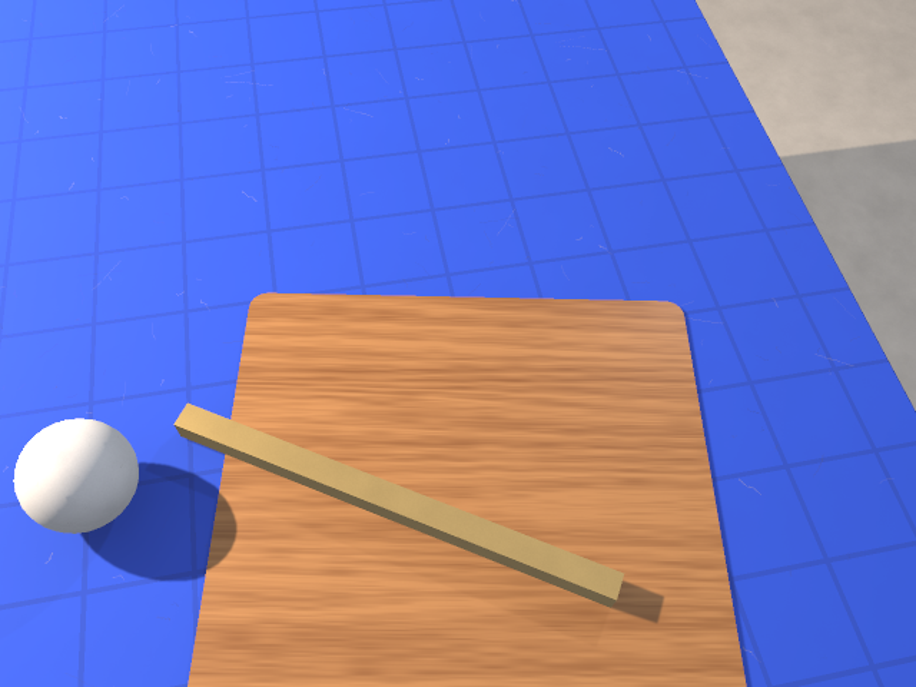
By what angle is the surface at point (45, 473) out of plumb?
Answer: 68 deg
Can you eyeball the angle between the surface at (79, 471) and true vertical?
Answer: 61 deg
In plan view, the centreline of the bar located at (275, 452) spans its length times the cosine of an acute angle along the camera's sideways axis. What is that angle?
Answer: 22 deg
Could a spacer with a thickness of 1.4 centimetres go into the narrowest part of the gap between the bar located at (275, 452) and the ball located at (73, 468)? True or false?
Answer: True
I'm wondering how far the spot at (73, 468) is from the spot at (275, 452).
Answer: 9.7 centimetres
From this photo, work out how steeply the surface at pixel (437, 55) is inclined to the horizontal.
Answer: 0 deg
